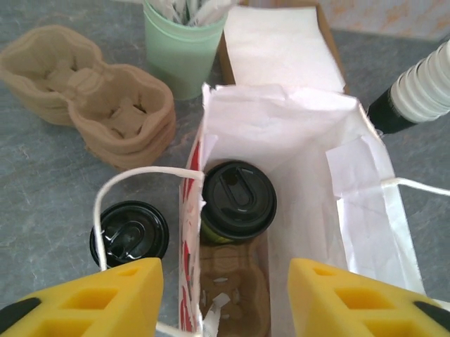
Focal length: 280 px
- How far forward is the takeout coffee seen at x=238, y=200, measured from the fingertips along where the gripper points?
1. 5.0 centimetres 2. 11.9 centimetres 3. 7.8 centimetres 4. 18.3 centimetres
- 4
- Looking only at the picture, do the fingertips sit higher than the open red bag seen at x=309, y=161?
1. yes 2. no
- 2
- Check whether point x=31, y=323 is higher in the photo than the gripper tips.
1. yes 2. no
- 2
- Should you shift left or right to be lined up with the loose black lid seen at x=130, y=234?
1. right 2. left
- 2
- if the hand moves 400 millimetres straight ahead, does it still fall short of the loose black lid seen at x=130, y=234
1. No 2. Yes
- 1
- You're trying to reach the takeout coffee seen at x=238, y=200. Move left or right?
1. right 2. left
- 1
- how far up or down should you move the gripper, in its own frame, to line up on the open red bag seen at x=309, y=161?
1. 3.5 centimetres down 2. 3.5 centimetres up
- 1
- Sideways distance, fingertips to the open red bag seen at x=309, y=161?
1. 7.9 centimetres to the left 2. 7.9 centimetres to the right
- 2
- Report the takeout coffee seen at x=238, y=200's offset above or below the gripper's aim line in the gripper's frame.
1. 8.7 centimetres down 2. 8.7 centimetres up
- 1
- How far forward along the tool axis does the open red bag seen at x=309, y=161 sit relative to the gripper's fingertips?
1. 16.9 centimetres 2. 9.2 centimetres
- 1
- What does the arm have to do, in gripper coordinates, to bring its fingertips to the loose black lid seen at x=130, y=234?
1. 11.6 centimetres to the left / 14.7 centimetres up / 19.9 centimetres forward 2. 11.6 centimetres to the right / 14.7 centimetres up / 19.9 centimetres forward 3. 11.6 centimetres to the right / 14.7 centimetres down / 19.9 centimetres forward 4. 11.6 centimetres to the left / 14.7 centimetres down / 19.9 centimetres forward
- 4
